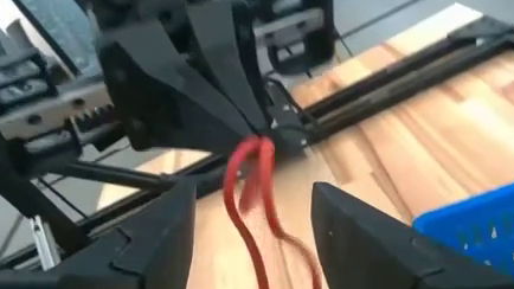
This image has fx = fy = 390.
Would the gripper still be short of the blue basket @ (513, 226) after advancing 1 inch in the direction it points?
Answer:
yes
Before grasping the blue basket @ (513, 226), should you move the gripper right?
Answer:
yes
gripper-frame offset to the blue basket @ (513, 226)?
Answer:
right 129 mm / down 52 mm / forward 60 mm
